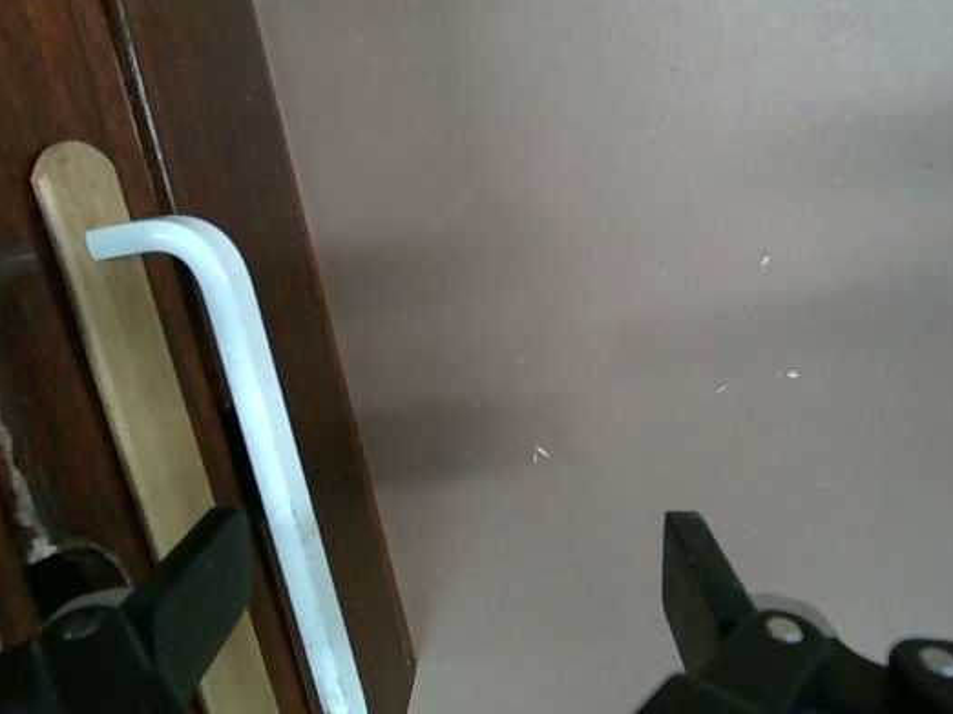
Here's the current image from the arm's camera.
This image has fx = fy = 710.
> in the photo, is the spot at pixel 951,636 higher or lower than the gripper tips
lower
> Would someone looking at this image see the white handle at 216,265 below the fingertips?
no
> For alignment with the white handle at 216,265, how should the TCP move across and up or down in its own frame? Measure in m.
left 0.056, up 0.066
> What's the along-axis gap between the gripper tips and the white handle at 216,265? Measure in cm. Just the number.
0.6
